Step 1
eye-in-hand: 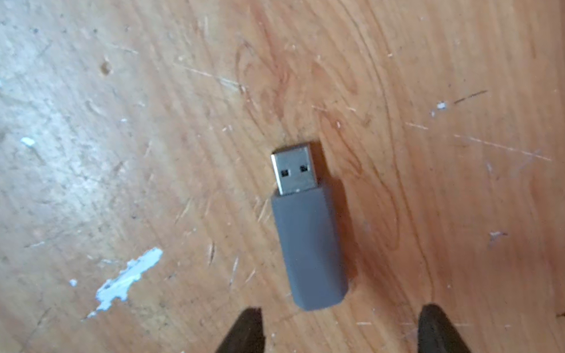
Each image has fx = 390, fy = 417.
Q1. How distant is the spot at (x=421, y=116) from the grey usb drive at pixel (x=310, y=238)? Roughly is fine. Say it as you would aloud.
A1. Fifty-two millimetres

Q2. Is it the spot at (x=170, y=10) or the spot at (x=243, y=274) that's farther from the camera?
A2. The spot at (x=243, y=274)

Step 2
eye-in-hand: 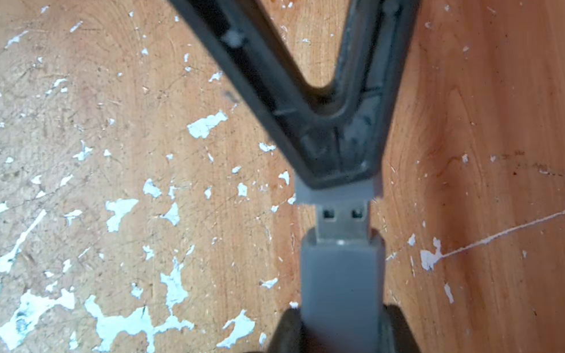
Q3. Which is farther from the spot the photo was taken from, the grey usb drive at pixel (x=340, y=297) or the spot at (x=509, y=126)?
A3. The spot at (x=509, y=126)

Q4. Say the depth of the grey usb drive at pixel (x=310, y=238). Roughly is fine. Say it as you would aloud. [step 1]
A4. One hundred thirty millimetres

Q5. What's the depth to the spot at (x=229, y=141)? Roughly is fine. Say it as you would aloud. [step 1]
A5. One hundred twenty-seven millimetres

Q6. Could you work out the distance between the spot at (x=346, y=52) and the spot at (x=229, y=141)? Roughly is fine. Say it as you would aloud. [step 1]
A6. Forty-five millimetres

